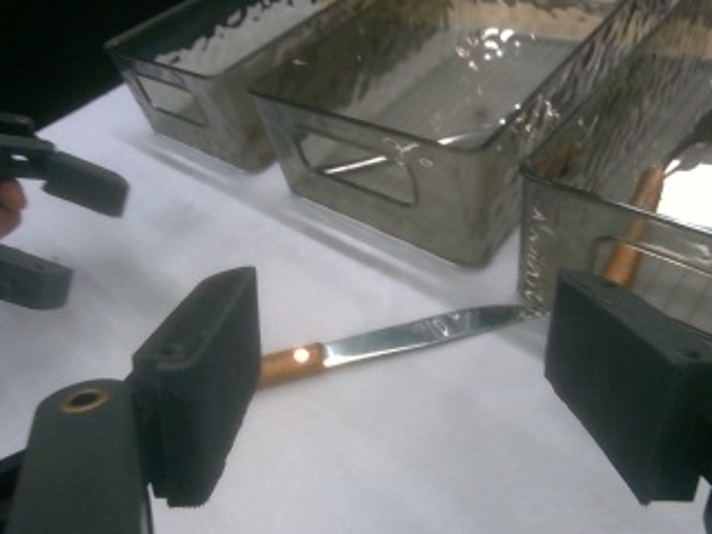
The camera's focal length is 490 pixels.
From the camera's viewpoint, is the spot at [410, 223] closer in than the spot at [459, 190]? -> No
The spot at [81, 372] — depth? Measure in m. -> Looking through the camera, the spot at [81, 372] is about 0.260 m away.
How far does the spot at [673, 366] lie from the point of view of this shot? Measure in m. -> The z-distance from the camera to the spot at [673, 366] is 0.067 m.
